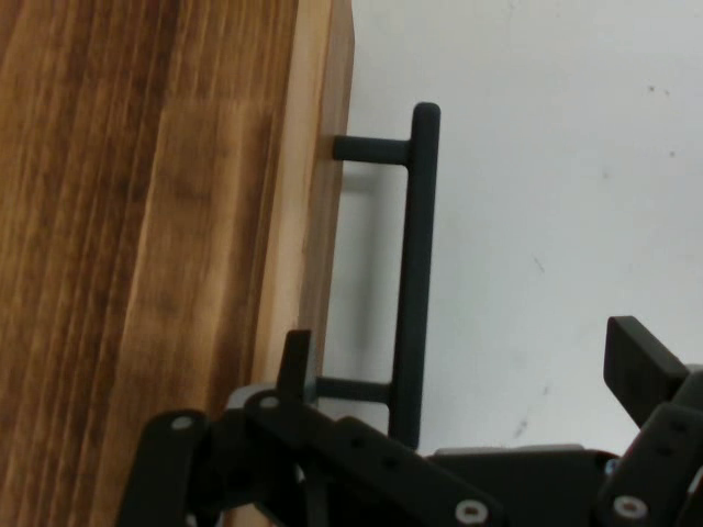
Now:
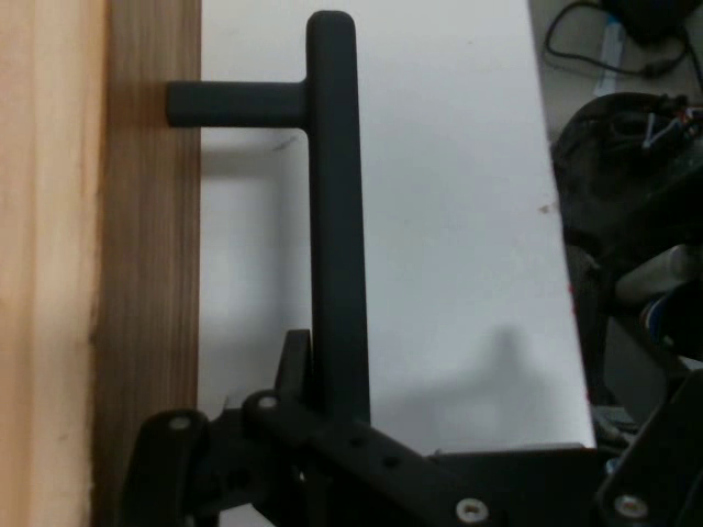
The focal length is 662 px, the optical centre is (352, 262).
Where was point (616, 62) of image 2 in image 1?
out of view
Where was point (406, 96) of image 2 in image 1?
out of view
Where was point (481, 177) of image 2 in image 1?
out of view
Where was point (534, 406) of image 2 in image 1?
out of view
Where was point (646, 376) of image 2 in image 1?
moved
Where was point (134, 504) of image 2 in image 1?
on the gripper
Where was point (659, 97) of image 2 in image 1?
out of view
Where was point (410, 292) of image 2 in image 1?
out of view
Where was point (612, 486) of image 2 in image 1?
on the gripper
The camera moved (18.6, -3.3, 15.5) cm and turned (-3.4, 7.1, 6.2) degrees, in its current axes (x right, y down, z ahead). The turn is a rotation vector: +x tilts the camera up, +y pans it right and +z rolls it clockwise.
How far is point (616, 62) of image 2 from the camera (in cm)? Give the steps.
Match in image 1: out of view, so can't triangulate
Estimated depth ≈ 87.4 cm
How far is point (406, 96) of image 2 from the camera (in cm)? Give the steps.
Match in image 1: out of view, so can't triangulate
Estimated depth ≈ 26.5 cm
